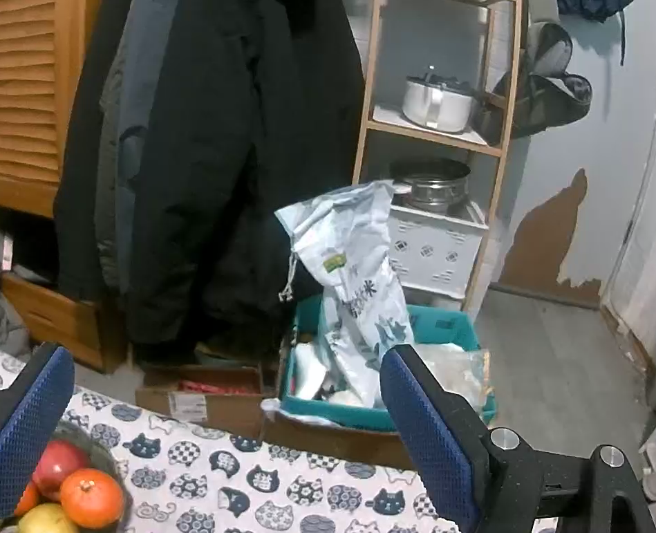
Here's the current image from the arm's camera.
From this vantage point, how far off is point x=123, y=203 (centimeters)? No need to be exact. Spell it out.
sixty-two centimetres
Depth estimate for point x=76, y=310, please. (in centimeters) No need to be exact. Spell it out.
eighty-seven centimetres
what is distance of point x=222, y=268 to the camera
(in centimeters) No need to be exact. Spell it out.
seventy-five centimetres
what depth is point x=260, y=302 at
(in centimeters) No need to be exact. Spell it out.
seventy-four centimetres
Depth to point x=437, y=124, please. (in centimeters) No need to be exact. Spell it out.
seventy-nine centimetres
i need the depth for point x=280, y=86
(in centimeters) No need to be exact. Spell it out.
sixty-two centimetres
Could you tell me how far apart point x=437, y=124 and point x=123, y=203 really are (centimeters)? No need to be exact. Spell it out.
sixty centimetres
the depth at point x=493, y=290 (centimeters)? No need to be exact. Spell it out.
one hundred seventy-eight centimetres
